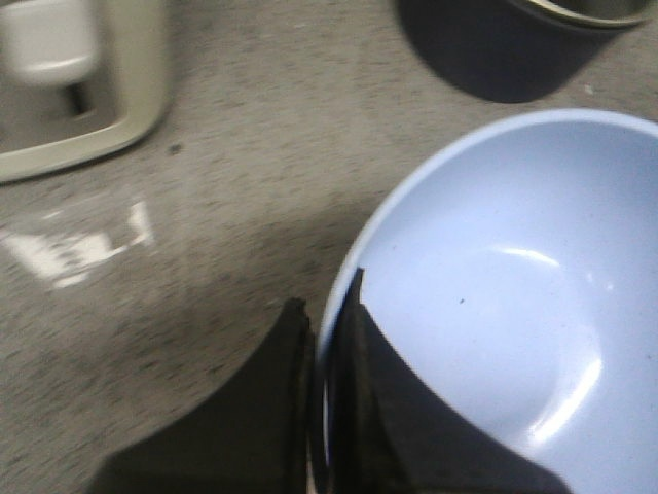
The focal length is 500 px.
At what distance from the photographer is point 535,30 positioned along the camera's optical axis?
306 millimetres

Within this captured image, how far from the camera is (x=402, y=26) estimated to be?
373 millimetres

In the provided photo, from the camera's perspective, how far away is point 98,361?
0.25m

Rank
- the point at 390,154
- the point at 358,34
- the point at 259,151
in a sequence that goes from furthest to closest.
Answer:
the point at 358,34 → the point at 390,154 → the point at 259,151

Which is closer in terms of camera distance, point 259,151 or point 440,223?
point 440,223

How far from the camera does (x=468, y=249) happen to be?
0.16m

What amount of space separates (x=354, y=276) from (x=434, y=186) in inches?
1.45

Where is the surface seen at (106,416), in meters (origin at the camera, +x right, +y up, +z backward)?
(-0.106, -0.091, -0.242)

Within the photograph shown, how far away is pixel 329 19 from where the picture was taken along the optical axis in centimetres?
37.0

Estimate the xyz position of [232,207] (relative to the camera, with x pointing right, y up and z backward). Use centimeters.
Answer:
(-5.7, 1.0, -29.9)

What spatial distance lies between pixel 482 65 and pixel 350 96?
0.09 metres

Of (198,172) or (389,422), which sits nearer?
(389,422)

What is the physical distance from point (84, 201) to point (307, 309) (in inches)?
5.40

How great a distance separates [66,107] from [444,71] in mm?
248

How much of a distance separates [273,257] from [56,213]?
119 mm

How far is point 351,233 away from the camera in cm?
31.1

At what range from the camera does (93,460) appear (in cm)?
23.4

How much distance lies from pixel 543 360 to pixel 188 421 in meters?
0.13

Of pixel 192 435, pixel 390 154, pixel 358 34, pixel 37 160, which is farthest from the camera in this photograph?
pixel 358 34

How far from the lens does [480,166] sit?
0.14 m

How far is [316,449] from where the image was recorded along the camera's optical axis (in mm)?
103

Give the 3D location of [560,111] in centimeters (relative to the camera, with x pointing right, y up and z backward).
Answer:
(5.9, 2.9, -13.0)

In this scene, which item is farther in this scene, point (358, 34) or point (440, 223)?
point (358, 34)
